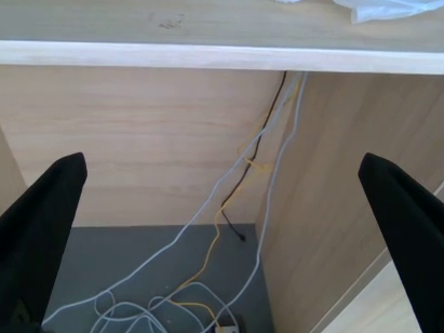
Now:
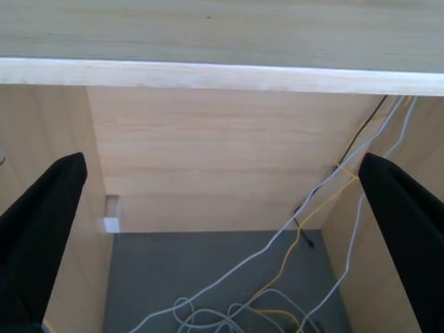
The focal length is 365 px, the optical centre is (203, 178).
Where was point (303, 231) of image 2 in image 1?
[232, 225]
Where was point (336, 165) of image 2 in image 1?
[253, 158]
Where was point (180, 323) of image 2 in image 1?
[99, 316]
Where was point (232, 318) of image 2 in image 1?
[151, 311]
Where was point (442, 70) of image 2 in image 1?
[1, 35]
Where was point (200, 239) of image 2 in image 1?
[131, 233]
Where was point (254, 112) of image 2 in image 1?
[153, 105]
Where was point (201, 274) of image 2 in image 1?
[127, 266]
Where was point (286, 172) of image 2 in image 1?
[203, 165]
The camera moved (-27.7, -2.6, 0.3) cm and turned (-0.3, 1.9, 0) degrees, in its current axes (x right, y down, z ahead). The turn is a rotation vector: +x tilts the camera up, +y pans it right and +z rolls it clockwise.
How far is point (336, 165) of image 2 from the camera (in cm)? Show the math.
Match in image 1: (253, 158)
Lens distortion: small
Corrected for the turn = (253, 158) rotated by (0.3, -1.9, 0) degrees = (241, 156)
Parallax in x = 241 - 336 = -95 px
Pixels from centre = 241 - 203 = 38 px
Depth = (focal length * move right - pixels from centre * move ahead) / parallax = (365 * (-27.7) - 38 * 0.3) / (-95) = (-10110.5 - 11.4) / (-95) = -10121.9 / (-95) = 106.5 cm
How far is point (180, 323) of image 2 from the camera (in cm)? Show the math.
Match in image 1: (99, 316)
Lens distortion: small
Corrected for the turn = (99, 316) rotated by (0.3, -1.9, 0) degrees = (86, 315)
Parallax in x = 86 - 180 = -94 px
Pixels from centre = 86 - 203 = -117 px
Depth = (focal length * move right - pixels from centre * move ahead) / parallax = (365 * (-27.7) - (-117) * 0.3) / (-94) = (-10110.5 - (-35.1)) / (-94) = -10075.4 / (-94) = 107.2 cm
